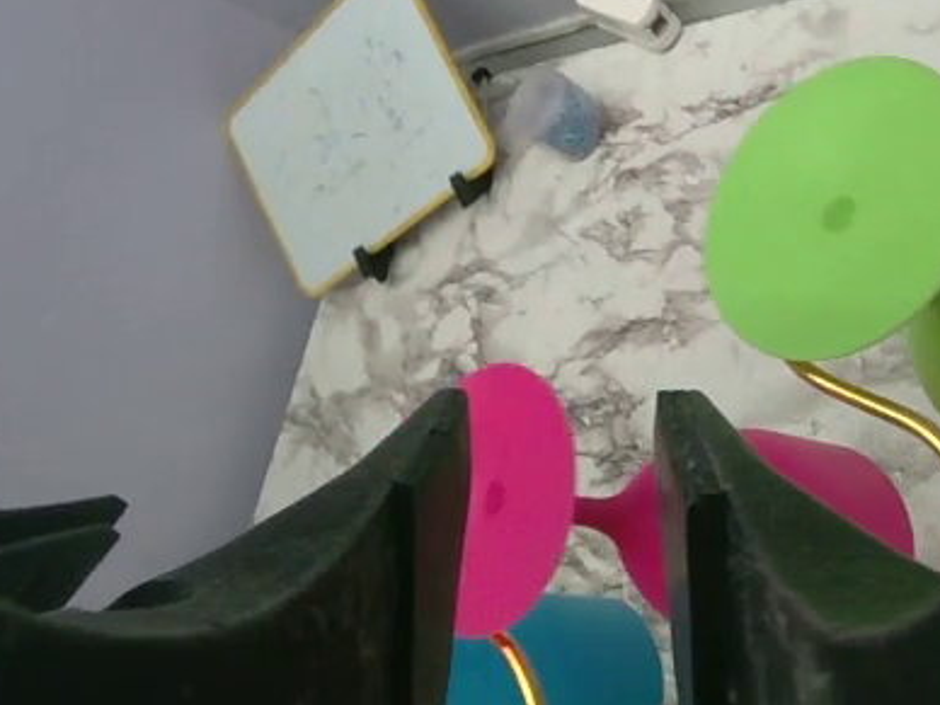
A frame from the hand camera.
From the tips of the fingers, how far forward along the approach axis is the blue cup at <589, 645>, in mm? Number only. 51
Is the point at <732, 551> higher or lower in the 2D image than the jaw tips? lower
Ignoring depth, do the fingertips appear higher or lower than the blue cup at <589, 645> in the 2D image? higher
